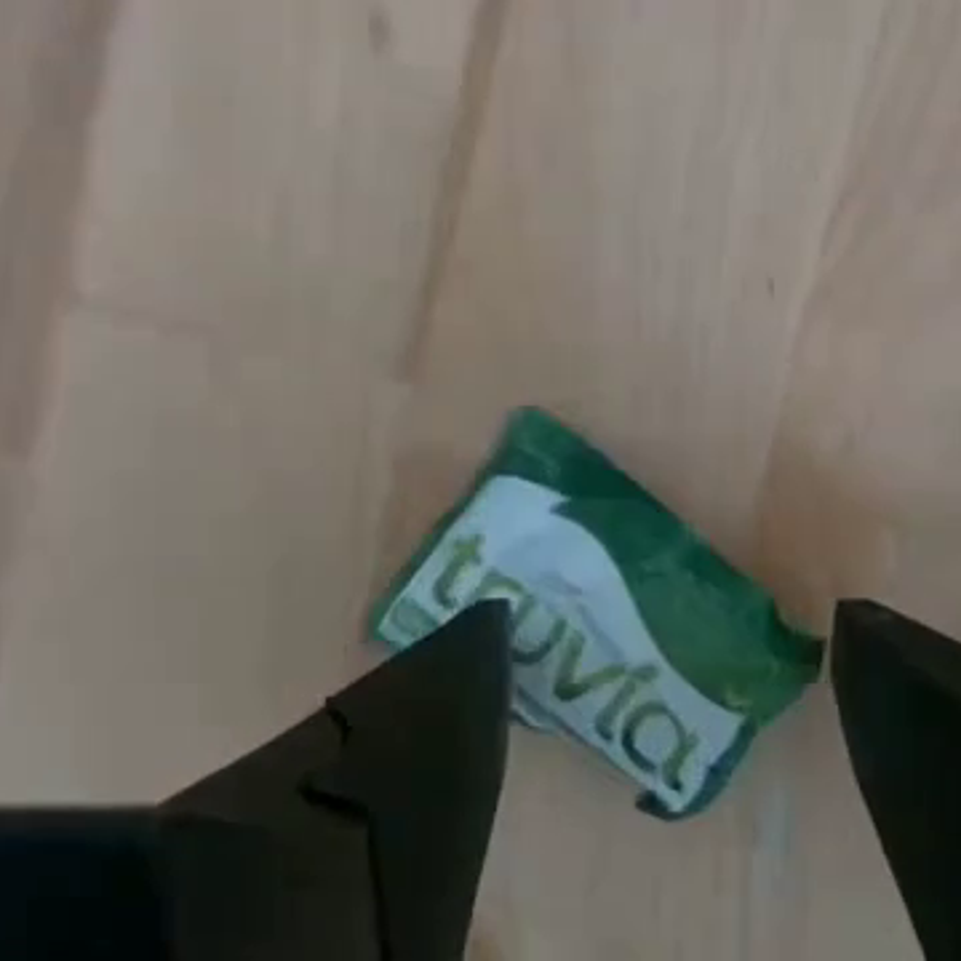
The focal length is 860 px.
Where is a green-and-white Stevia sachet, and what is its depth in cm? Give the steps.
Position in the image: (663, 663)
Endpoints: (450, 516), (755, 733)
Apparent span = √((755 − 450)² + (733 − 516)²) = 374 px
Physical span ≈ 4.5 cm
Depth = focal length × physical span ÷ apparent span = 860 × 4.5 ÷ 374 = 10.3 cm
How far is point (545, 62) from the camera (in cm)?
10.7
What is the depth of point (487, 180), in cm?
10.8
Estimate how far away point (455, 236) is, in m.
0.11
